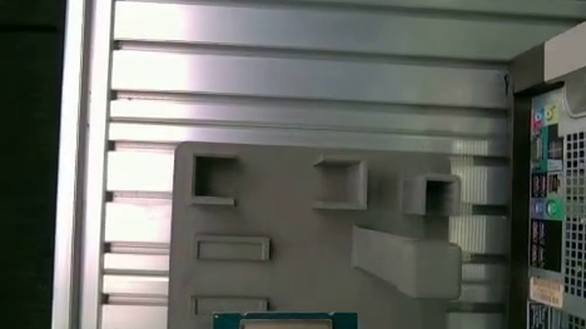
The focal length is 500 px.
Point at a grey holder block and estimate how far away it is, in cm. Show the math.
Position in the image: (425, 268)
Opposite edges: (401, 292), (410, 237)
Span in pixels = √((410 − 401)² + (292 − 237)²) = 56 px
Actual span ≈ 2.9 cm
Distance from the camera = focal length × actual span ÷ span in pixels = 500 × 2.9 ÷ 56 = 25.9 cm
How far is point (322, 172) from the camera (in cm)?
39.0
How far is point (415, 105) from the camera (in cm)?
40.3
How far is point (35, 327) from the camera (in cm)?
119.3
